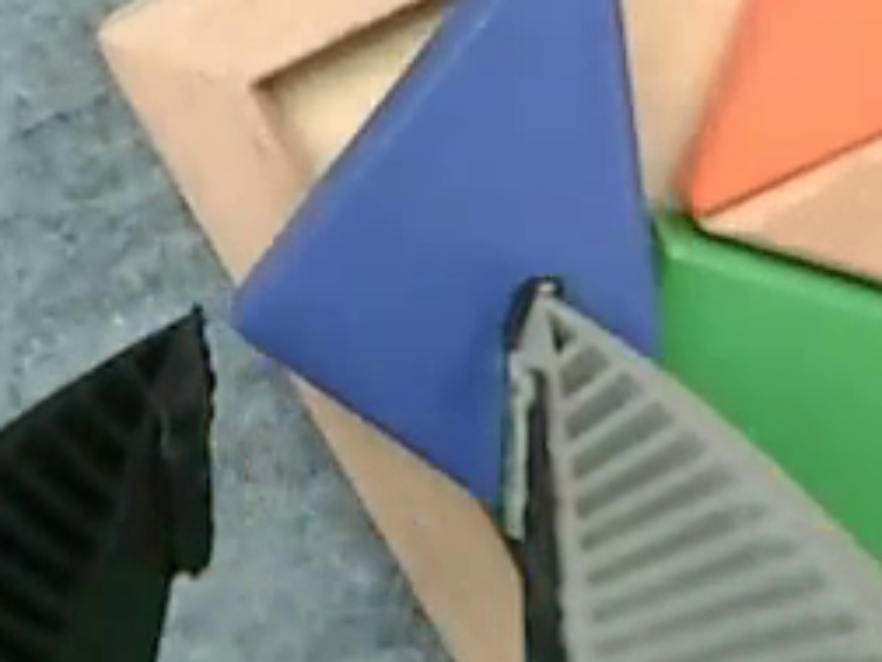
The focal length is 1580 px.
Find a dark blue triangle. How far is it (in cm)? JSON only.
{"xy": [491, 176], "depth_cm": 12.2}
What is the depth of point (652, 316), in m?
0.126
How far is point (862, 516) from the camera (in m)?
0.138
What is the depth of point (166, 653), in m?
0.159
